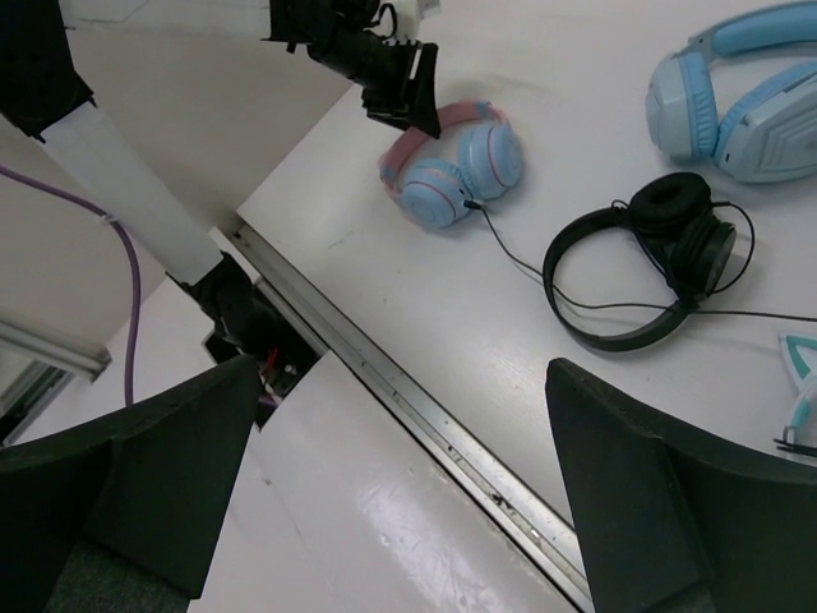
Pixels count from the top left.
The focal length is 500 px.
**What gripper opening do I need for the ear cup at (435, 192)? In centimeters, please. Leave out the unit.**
7.7

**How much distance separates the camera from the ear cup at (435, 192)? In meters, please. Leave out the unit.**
0.554

